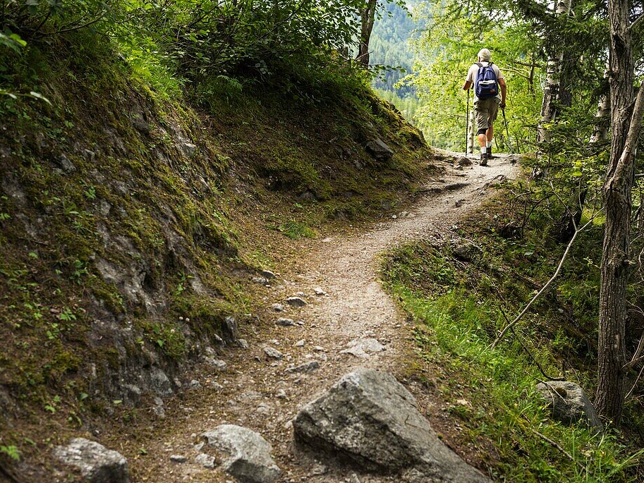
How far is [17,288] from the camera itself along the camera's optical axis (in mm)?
3568

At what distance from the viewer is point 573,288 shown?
866 centimetres

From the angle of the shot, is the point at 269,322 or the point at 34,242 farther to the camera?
the point at 269,322

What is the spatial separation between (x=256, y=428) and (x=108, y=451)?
4.18 ft

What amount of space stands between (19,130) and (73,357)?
2072mm

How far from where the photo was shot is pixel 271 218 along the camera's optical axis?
858cm

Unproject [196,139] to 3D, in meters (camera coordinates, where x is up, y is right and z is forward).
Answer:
(1.65, -2.03, 7.88)

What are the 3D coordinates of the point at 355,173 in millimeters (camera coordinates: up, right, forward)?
(1569, 760, 11207)

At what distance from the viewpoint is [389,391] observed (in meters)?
4.34

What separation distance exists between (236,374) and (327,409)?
1.17 metres

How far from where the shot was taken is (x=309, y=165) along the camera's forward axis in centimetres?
1030

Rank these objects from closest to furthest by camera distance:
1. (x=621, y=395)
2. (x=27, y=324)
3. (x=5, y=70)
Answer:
(x=27, y=324) → (x=5, y=70) → (x=621, y=395)

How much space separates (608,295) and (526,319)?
96.1 inches

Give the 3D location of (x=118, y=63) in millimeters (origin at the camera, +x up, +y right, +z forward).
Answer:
(2231, -2560, 6124)

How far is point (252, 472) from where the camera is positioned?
3663 millimetres

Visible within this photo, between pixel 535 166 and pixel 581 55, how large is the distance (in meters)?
2.25

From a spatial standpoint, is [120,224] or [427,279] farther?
[427,279]

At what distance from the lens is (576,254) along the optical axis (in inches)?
373

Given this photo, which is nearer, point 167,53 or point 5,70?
point 5,70

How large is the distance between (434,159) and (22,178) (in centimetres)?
1204

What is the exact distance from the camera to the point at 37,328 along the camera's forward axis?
138 inches

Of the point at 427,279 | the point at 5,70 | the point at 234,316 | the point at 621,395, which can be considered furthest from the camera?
the point at 427,279

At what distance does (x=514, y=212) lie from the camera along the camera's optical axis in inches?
437
